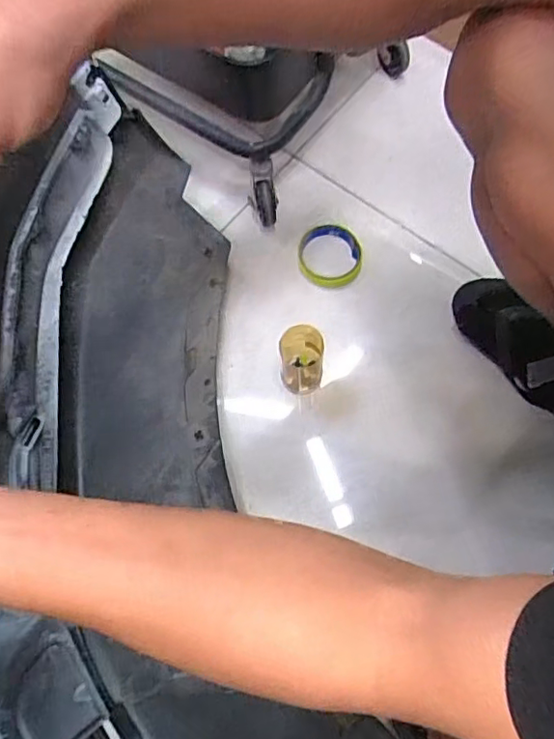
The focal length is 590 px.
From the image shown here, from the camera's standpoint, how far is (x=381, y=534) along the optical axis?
67.0 cm

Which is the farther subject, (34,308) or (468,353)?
(468,353)

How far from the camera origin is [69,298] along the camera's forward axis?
29.08 inches

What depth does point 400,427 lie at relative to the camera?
720 mm

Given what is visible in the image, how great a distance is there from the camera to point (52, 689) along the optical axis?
527mm

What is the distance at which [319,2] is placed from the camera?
0.308m

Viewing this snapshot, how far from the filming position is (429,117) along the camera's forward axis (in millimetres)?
833

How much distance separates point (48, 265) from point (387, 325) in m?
0.419

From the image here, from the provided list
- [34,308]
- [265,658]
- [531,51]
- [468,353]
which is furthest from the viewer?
[468,353]

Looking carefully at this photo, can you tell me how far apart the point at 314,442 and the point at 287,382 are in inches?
3.26

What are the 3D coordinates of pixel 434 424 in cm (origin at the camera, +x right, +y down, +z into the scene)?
(19.2, 6.7, 71.9)

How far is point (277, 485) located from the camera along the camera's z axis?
0.694 meters

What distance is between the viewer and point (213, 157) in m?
0.814

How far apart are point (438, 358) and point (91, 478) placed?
1.469 ft

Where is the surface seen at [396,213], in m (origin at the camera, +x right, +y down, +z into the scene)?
(0.163, -0.212, 0.811)

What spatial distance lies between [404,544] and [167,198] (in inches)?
20.37

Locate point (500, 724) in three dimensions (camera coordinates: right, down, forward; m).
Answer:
(0.084, 0.133, 0.218)

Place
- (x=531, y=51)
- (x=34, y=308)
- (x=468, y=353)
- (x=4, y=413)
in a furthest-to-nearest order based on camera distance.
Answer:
(x=468, y=353) → (x=34, y=308) → (x=4, y=413) → (x=531, y=51)

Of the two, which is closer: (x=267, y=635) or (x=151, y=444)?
(x=267, y=635)

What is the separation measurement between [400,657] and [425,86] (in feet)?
2.579

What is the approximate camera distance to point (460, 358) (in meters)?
0.744

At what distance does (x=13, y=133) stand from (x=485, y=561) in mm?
613
